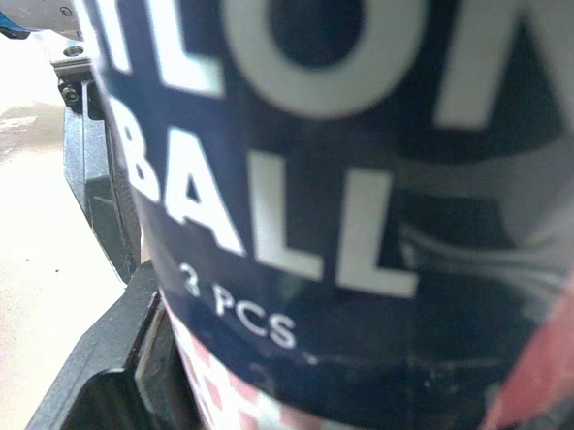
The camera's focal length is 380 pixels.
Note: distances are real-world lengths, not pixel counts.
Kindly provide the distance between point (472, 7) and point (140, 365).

approx 2.5 inches

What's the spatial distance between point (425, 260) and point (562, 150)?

Close to 0.7 inches.

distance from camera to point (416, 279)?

Close to 1.7 inches.

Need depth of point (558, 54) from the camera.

That's 1.3 inches.

